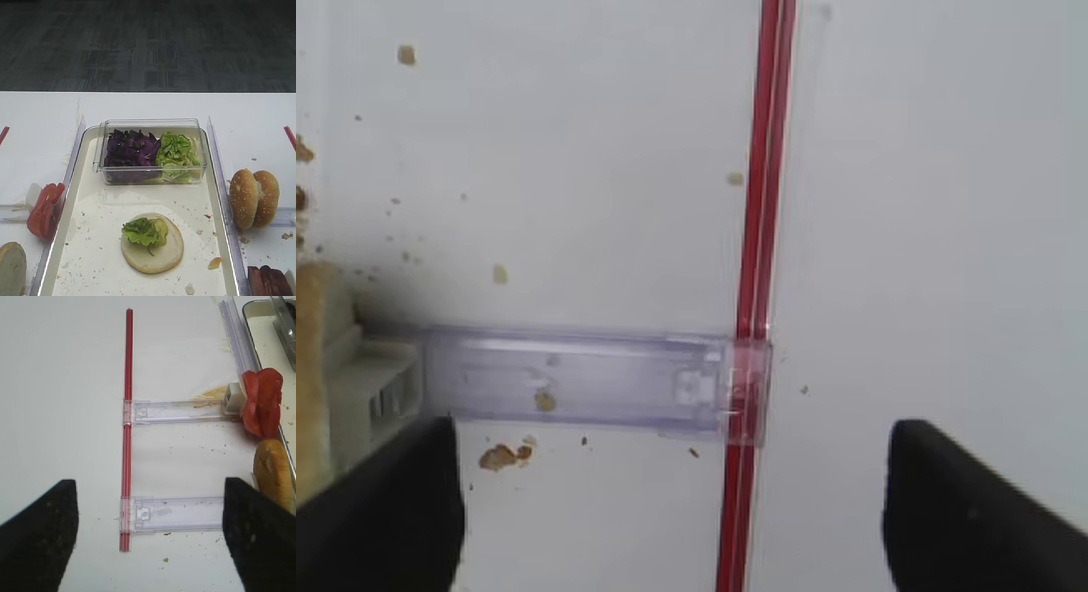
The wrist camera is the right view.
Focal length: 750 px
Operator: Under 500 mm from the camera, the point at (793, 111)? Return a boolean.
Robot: true
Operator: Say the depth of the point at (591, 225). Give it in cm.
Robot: Estimated at 25 cm.
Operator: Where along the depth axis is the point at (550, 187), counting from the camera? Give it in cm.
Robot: Estimated at 24 cm.
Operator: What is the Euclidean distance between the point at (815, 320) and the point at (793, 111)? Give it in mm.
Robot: Around 70 mm, point to point.
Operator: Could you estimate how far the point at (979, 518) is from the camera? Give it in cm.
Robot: Close to 9 cm.
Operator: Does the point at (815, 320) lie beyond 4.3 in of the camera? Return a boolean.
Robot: true
